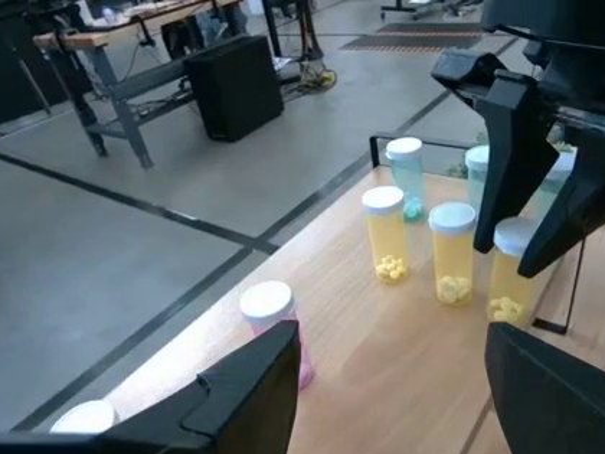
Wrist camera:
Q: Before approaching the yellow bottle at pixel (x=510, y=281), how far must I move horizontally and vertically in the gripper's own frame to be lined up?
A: Right: 3.0 inches, down: 1.8 inches
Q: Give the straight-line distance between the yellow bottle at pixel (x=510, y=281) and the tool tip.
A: About 6.9 inches
